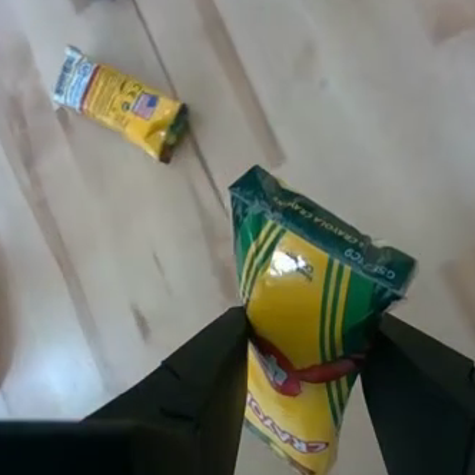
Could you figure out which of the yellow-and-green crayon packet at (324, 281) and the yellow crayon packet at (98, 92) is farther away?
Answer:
The yellow crayon packet lies farther out.
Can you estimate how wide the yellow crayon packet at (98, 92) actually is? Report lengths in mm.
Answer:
About 30 millimetres.
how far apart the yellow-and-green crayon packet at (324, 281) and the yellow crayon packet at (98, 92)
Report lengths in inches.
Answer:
Straight line: 9.0 inches.
